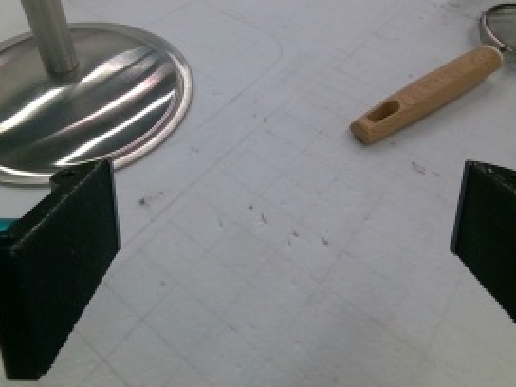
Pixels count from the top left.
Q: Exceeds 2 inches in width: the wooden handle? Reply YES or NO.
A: NO
